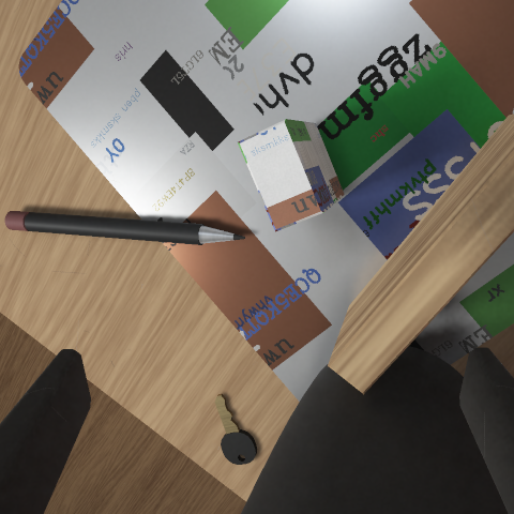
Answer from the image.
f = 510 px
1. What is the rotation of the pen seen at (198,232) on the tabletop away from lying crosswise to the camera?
~1 degree
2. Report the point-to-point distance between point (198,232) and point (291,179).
~7.7 centimetres
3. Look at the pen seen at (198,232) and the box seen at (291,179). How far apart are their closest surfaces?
~3.0 centimetres
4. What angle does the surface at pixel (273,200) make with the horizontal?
~0 degrees
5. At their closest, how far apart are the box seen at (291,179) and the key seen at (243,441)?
~10.4 centimetres
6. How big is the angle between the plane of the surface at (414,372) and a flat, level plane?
~86 degrees
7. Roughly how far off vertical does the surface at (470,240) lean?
~90 degrees
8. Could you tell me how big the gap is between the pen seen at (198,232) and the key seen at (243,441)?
~7.8 centimetres
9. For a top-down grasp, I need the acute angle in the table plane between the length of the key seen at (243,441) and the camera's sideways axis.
~70 degrees
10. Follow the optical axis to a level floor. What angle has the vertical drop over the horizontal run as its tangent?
~69 degrees
